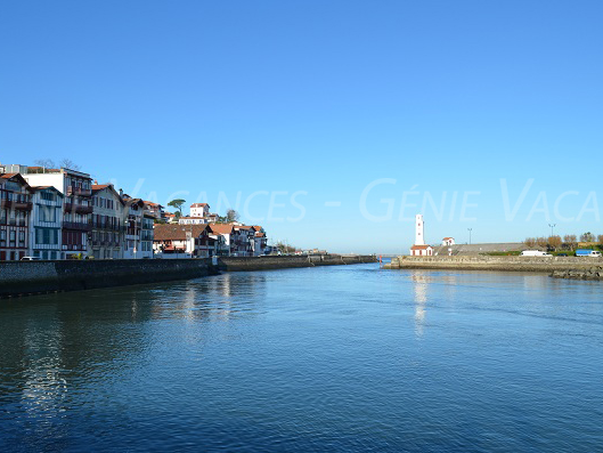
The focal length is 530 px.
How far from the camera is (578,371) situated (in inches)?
925

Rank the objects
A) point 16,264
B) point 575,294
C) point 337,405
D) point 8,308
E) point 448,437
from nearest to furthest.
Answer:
point 448,437 < point 337,405 < point 8,308 < point 16,264 < point 575,294

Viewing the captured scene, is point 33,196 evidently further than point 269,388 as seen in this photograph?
Yes

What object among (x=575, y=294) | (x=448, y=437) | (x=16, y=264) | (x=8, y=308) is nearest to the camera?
(x=448, y=437)

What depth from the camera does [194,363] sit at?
79.3 ft

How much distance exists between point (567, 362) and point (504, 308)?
23.7 metres

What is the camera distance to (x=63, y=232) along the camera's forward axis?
74617 millimetres

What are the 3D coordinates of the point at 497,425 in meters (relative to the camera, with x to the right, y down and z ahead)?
(6.00, 6.08, 16.22)

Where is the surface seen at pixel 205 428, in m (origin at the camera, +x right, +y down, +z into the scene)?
(-2.84, 5.98, 15.51)

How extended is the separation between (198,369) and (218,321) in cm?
1519

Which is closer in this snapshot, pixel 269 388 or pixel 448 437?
pixel 448 437

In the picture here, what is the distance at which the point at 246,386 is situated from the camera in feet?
66.3

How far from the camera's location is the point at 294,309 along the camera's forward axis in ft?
153

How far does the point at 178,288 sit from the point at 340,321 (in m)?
36.6

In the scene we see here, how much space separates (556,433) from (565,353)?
527 inches

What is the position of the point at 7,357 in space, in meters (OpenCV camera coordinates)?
(-13.74, 6.13, 24.25)

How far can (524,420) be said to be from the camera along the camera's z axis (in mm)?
16743

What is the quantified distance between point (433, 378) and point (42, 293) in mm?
45904

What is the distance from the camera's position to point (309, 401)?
18.4 m

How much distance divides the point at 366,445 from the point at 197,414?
563 centimetres

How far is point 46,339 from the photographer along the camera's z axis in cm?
2901

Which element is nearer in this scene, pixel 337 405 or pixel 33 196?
pixel 337 405

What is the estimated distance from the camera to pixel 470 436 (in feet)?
50.0
